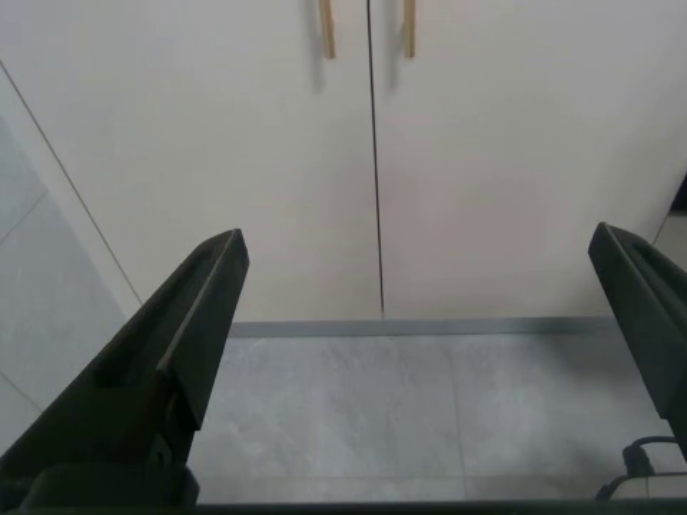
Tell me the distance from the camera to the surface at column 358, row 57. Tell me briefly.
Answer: Around 50.1 centimetres.
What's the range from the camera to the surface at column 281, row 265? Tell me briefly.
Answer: The depth is 71.8 centimetres.
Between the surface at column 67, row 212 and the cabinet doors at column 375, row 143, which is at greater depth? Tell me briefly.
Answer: The surface at column 67, row 212 is deeper.
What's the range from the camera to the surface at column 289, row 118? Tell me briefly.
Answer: Estimated at 55.4 centimetres.
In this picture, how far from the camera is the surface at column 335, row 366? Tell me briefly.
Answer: Estimated at 85.4 centimetres.
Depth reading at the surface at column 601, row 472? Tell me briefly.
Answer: I'd say 66.2 centimetres.
